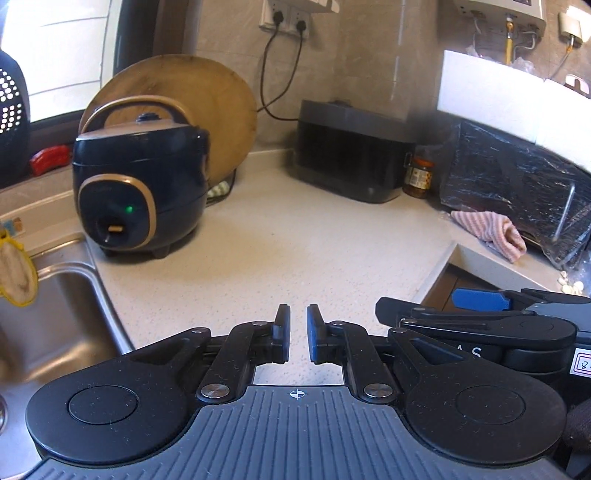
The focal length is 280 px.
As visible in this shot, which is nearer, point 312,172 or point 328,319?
point 328,319

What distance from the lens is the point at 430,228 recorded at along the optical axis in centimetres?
58.9

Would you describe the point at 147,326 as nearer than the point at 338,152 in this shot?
Yes

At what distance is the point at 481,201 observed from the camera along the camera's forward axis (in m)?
0.59

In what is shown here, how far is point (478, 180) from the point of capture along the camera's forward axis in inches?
23.00

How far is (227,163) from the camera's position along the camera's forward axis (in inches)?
22.66

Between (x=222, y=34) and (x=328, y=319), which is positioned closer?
(x=328, y=319)

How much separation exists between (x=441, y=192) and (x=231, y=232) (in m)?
0.57

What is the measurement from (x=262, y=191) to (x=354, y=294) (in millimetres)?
392

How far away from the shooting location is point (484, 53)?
62.0 centimetres

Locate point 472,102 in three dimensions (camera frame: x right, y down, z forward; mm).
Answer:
(421, -342, 501)

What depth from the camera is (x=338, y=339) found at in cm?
10.1

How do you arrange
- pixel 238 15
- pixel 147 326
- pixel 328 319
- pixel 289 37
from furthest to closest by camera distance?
pixel 289 37 > pixel 238 15 > pixel 328 319 > pixel 147 326

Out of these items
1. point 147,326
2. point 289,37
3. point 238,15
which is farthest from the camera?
point 289,37

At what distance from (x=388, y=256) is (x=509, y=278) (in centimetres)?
30.9

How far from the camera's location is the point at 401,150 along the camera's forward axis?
62.6 cm

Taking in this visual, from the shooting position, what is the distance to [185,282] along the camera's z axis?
1.124 ft

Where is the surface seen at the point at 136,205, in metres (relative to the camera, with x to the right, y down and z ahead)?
(-0.196, -0.048, 0.293)

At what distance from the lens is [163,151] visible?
11.73 inches

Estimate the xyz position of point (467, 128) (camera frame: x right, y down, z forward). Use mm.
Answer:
(430, -294, 559)

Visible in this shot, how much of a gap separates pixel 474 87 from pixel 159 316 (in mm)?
767

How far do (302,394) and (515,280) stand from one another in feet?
2.03

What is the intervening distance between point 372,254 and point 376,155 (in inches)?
11.33
